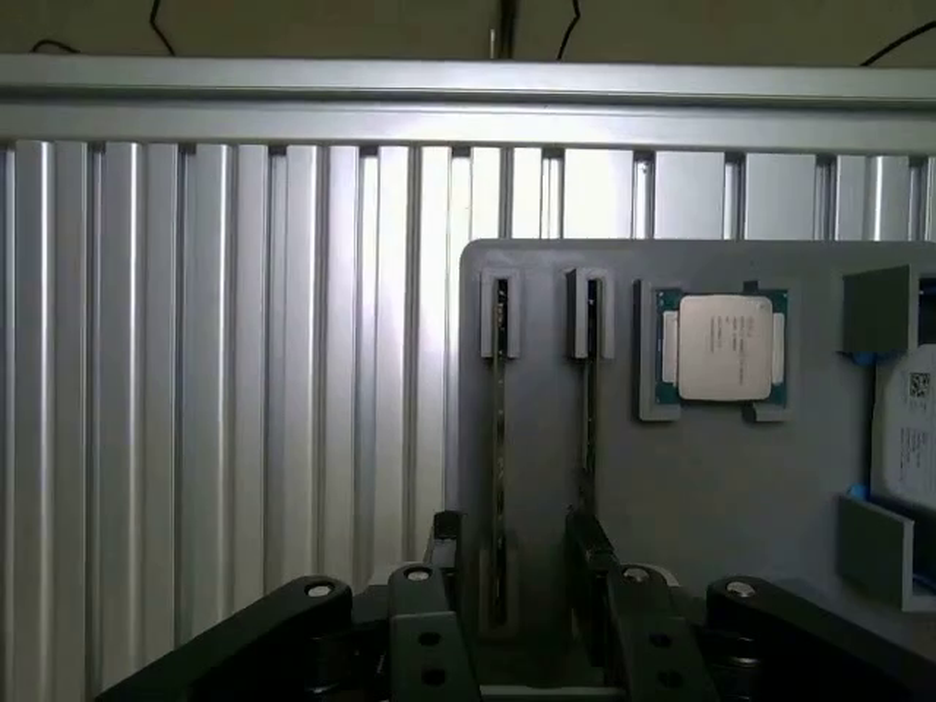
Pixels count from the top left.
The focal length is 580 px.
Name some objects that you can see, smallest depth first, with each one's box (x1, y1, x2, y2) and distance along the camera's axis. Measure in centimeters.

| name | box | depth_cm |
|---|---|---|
| computer processor chip | [676, 294, 775, 402] | 22.8 |
| gray plastic tray | [448, 241, 936, 658] | 24.3 |

